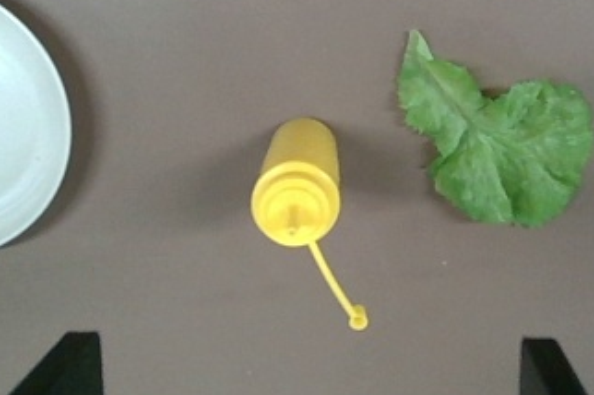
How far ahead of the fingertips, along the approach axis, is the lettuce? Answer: About 353 millimeters, forward only.
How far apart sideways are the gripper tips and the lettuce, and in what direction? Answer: Roughly 116 millimeters to the right.
